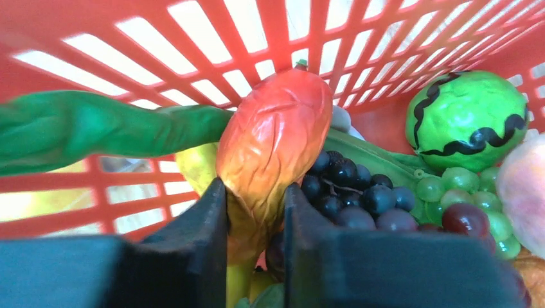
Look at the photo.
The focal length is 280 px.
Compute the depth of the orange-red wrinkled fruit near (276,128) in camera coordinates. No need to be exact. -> About 12 centimetres.
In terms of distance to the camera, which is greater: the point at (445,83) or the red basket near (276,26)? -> The point at (445,83).
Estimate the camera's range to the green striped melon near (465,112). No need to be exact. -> About 19 centimetres.
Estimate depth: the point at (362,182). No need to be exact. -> About 17 centimetres.
